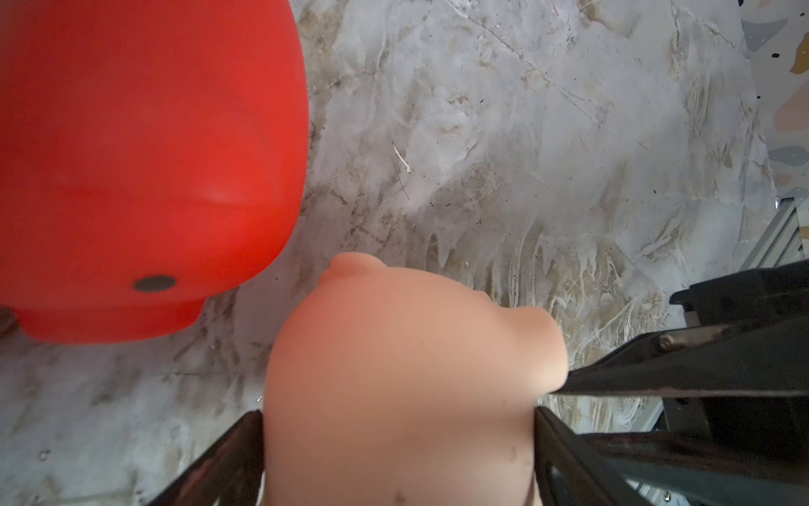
Prompt: Please estimate the fingertips' distance from the red piggy bank. Give it in cm. Reply in plain English.
Response: It's 9cm.

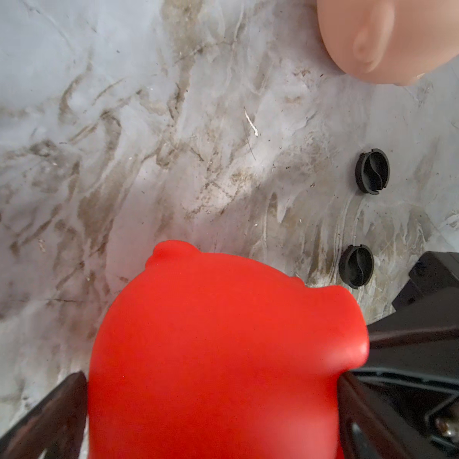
Prompt: Please estimate the fingertips' distance from the peach piggy bank located at <388, 40>. Give it in cm. Reply in plain English.
Response: It's 18cm.

